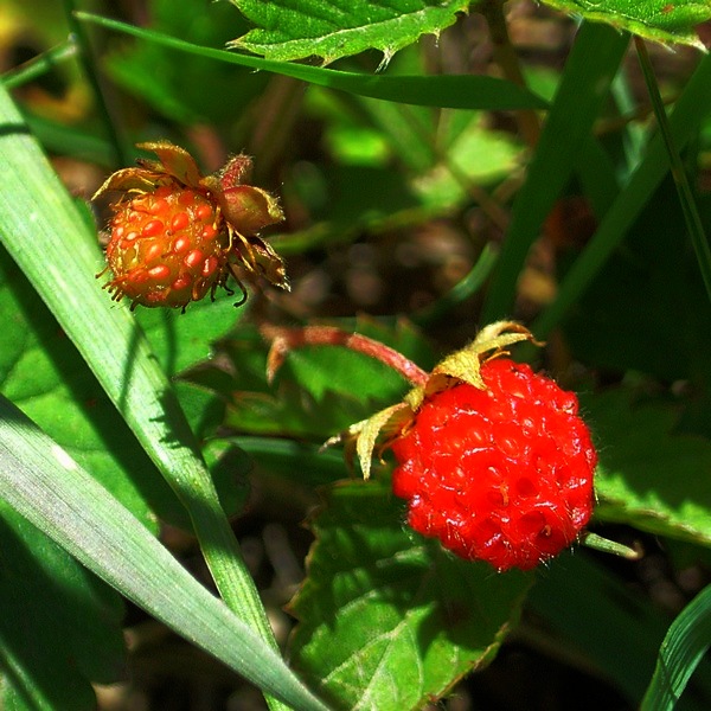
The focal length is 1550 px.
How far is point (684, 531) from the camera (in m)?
0.10
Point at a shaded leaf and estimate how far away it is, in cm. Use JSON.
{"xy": [394, 607], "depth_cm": 9.9}
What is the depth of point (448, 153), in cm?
14.0
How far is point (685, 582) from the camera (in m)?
0.12
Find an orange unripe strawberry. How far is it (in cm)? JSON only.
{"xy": [187, 229], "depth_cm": 8.9}
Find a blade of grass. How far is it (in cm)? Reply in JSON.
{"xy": [364, 83], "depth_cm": 9.6}
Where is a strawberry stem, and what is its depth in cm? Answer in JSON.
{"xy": [337, 339], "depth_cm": 10.7}
